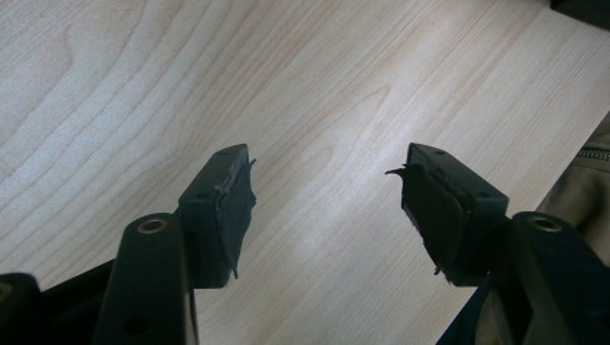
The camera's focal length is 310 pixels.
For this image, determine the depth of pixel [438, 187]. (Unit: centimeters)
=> 8.7
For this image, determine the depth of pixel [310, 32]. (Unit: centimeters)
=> 17.1
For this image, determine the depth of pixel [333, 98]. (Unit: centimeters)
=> 17.3
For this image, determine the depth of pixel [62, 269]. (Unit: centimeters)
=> 14.7
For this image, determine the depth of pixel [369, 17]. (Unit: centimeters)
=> 17.8
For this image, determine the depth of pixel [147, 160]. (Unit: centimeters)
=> 15.4
